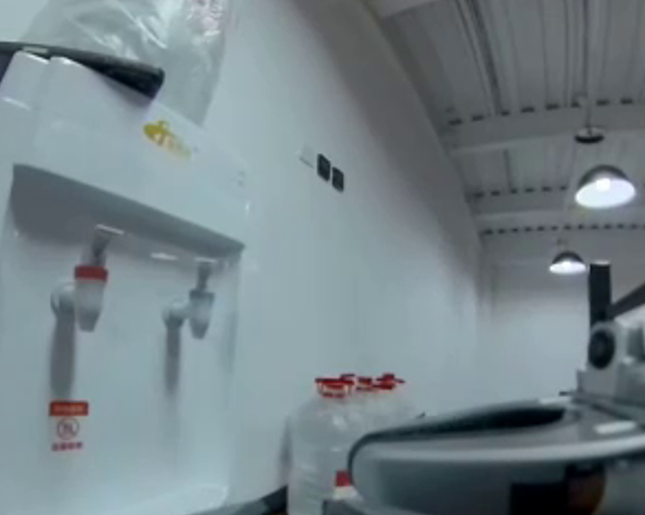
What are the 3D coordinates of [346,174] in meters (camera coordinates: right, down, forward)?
(0.116, -0.389, 1.598)

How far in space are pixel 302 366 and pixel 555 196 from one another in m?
4.675

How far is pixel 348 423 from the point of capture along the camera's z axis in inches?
36.89

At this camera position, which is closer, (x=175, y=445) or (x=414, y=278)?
(x=175, y=445)

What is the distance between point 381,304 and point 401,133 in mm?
1281

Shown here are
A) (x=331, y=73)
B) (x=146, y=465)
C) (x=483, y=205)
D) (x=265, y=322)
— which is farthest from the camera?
(x=483, y=205)

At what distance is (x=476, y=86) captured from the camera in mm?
2786

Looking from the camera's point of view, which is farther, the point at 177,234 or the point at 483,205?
the point at 483,205

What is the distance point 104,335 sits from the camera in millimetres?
236

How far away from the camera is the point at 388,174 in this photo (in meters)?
2.042

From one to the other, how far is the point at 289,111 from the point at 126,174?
44.70 inches

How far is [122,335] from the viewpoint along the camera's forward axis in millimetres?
250

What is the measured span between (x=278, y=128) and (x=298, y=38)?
538 millimetres

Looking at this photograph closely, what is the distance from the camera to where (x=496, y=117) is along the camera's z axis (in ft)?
10.257

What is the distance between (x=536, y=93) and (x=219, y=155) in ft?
11.226

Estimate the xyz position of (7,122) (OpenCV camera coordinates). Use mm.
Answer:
(-203, -106, 165)

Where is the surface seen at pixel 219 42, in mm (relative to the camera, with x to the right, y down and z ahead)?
(-129, -300, 420)

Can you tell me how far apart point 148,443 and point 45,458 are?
10.0cm

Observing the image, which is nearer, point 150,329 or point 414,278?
point 150,329

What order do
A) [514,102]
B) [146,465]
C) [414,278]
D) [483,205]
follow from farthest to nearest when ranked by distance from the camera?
[483,205]
[514,102]
[414,278]
[146,465]

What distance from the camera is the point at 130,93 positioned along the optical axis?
0.827 feet

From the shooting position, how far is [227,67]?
1012 mm

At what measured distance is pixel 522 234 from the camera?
16.076 ft
